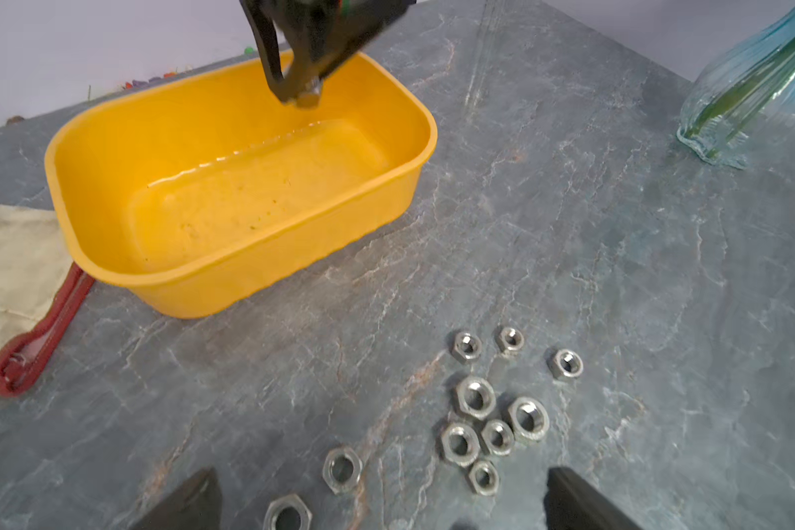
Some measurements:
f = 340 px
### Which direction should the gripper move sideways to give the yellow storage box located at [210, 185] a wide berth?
right

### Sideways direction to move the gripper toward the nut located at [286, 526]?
left

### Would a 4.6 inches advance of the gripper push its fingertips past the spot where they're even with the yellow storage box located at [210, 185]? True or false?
false

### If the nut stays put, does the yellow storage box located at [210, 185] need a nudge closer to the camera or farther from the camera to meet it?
closer

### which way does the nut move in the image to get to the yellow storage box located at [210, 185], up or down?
up

